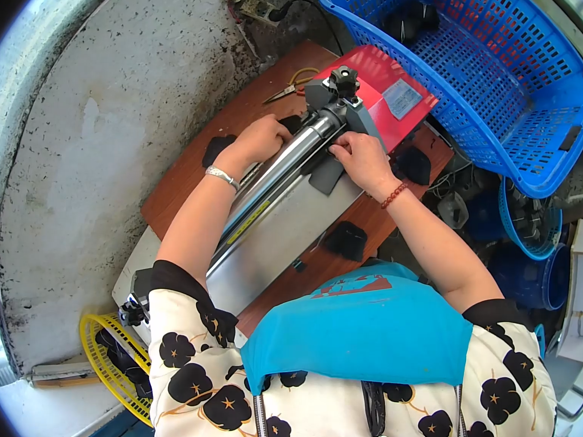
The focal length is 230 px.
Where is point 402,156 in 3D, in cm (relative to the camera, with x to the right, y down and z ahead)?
(29.7, -16.9, 56.4)

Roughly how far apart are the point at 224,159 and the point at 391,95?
0.353 meters

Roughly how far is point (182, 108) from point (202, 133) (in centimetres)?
11.4

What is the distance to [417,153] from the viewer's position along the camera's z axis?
55.4 cm

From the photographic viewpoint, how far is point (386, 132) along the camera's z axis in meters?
0.378

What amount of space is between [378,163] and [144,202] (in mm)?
745

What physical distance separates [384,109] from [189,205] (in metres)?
0.359

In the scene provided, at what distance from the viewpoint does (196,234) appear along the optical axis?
1.000ft

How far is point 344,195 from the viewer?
0.422 meters

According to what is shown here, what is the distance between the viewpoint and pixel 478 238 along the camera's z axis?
124.5 cm

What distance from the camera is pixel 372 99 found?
347mm

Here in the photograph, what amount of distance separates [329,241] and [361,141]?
31.5 cm

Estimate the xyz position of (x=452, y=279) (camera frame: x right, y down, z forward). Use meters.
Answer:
(0.221, 0.084, 0.259)

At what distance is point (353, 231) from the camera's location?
0.571 meters

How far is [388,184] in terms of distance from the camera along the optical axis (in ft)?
1.009

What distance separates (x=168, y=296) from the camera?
0.233m

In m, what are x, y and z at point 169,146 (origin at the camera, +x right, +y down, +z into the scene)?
(-0.382, -0.224, 0.629)

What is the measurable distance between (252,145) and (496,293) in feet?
1.333
